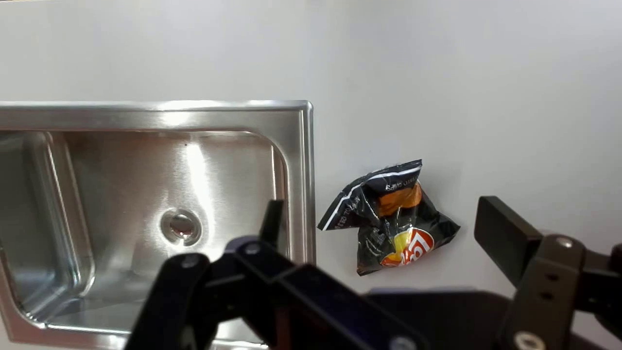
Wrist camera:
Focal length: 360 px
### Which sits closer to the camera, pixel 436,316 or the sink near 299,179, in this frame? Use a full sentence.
Checking pixel 436,316 against the sink near 299,179, the one with less depth is pixel 436,316.

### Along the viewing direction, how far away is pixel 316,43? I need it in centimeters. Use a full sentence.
Pixel 316,43 sits 36.9cm from the camera.

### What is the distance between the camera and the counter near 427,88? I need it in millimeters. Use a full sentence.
In this image, the depth of the counter near 427,88 is roughly 367mm.

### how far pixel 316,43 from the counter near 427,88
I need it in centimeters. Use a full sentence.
The real-world distance between pixel 316,43 and the counter near 427,88 is approximately 12.4cm.

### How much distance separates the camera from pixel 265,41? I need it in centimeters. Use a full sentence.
Pixel 265,41 sits 37.4cm from the camera.

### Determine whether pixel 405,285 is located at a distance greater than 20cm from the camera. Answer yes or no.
Yes

